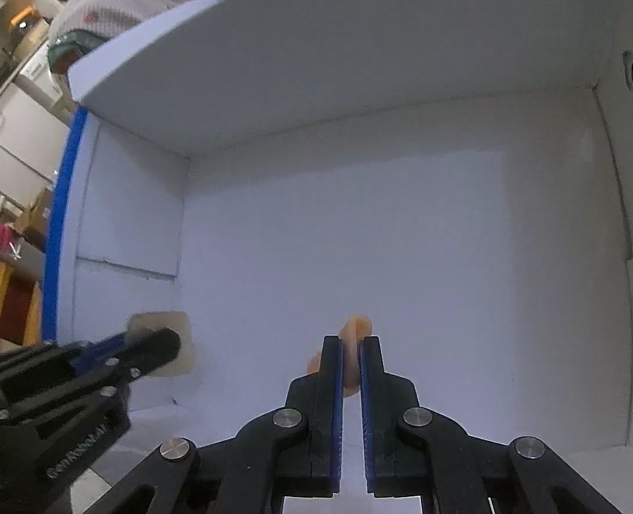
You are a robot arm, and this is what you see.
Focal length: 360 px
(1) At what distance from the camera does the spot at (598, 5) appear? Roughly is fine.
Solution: about 0.09 metres
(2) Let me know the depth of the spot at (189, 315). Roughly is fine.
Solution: about 0.27 metres
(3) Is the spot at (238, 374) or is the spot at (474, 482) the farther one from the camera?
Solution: the spot at (238, 374)
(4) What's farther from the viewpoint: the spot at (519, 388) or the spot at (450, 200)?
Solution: the spot at (450, 200)
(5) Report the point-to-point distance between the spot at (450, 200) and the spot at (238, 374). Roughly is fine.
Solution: about 0.18 metres
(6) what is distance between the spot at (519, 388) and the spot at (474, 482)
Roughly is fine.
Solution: about 0.13 metres
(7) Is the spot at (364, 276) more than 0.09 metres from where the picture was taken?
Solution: yes
